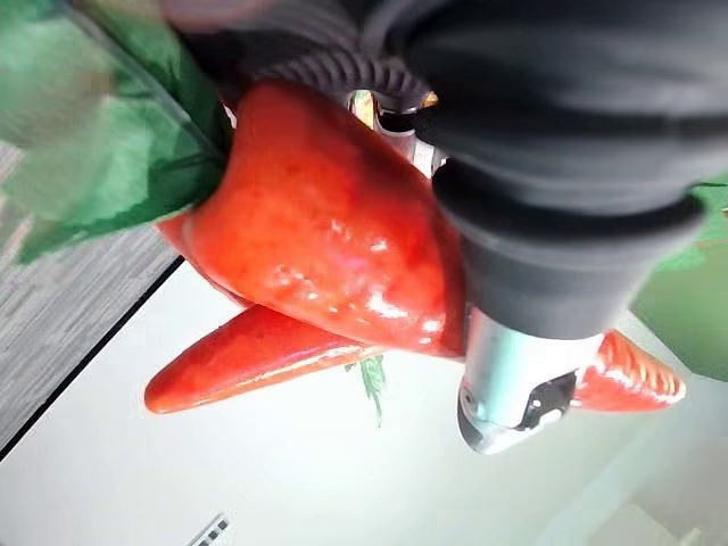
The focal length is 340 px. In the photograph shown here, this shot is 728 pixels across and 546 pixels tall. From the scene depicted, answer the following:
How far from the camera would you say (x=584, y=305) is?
7.3cm

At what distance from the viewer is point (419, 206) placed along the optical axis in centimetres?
8.8

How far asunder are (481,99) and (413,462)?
1.707 metres

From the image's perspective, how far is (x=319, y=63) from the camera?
80mm

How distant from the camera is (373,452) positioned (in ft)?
4.965

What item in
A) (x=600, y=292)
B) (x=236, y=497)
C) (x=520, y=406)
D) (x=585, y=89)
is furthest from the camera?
(x=236, y=497)

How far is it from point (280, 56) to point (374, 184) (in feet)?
0.117

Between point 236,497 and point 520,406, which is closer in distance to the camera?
point 520,406

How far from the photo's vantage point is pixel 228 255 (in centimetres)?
7.8

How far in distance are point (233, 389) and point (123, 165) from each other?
7.2cm

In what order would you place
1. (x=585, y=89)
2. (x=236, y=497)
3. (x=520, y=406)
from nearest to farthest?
(x=585, y=89)
(x=520, y=406)
(x=236, y=497)

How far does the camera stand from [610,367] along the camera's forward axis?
12.8cm

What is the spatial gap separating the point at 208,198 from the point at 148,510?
70.62 inches

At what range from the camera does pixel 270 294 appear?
0.082 meters

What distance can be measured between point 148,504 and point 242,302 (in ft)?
5.765

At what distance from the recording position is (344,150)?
8.2 cm

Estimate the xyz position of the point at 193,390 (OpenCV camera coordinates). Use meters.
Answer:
(-0.059, 0.035, 0.114)

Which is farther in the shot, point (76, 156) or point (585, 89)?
point (76, 156)

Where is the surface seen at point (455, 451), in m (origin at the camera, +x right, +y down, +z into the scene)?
(0.373, 0.762, 1.570)

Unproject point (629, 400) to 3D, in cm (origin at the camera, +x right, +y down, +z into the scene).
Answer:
(10.4, 4.8, 14.0)

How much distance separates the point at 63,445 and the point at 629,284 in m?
1.851

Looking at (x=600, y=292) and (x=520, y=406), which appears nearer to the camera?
(x=600, y=292)

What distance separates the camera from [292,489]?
1459 mm
